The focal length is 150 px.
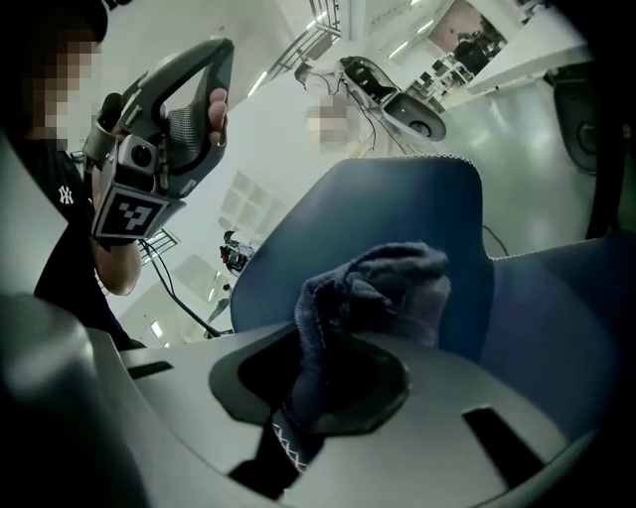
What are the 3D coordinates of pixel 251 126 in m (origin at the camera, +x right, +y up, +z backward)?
(-0.857, 1.648, -1.554)

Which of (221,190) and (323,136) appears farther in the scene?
(221,190)

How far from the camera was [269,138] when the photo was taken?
159.9 centimetres

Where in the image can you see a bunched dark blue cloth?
(374, 293)

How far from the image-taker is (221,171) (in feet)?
6.016

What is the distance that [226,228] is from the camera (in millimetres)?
2189

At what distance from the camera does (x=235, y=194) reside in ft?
6.305

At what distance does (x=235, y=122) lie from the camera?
1.547 metres

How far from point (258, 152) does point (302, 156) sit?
0.593m

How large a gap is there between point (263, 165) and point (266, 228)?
0.867m

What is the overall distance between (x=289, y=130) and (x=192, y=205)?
210.8 centimetres

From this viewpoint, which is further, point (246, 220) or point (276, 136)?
point (246, 220)

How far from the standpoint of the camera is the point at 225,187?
1.915m

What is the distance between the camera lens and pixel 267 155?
1.680 meters

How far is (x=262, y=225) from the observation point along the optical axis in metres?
2.074

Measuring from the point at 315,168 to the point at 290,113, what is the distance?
2.599ft

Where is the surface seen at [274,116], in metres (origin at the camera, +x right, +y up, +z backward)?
(-0.532, 1.703, -1.484)
